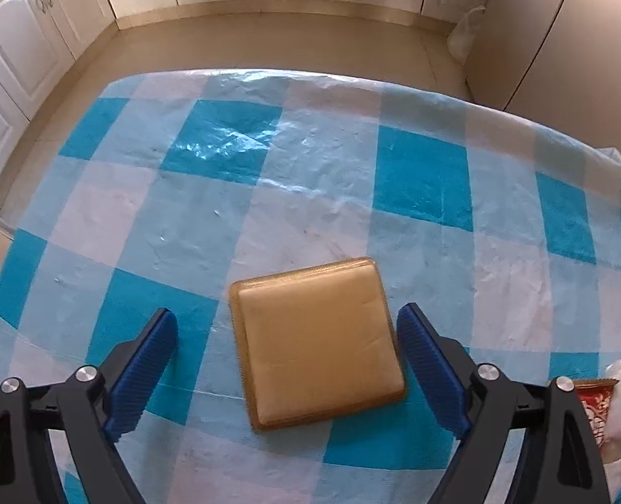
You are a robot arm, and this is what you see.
Query: Can you estimate how far the surface at <345, 58> is from the surface at <314, 71>?
A: 16 cm
B: 61 cm
C: 31 cm
D: 122 cm
Result: A
Query: Please tell me the depth of the surface at <133, 323> as seen from the camera.
A: 19 cm
B: 11 cm
C: 7 cm
Result: B
Query: What's nearer the camera in this picture, the surface at <527, 217> or the surface at <314, 71>?
A: the surface at <314, 71>
B: the surface at <527, 217>
Result: B
Query: Range to the surface at <353, 183>?
A: 4 cm
B: 14 cm
C: 8 cm
Result: B
Query: What distance is the surface at <154, 62> from the camera at?
A: 203 cm
B: 101 cm
C: 25 cm
D: 50 cm
Result: B
